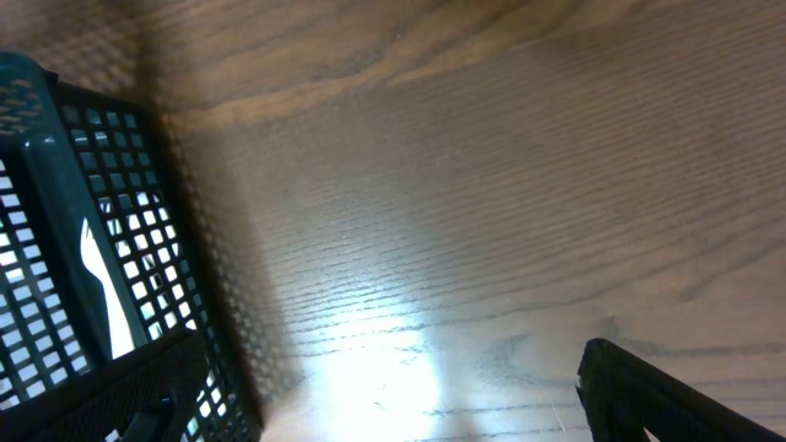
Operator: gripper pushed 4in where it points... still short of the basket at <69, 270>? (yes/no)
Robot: Yes
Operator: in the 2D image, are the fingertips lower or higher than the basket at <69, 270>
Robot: Lower
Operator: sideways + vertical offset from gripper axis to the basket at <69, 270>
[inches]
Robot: Left 9.3in; down 3.3in
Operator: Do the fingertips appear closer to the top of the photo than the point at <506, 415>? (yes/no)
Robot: Yes
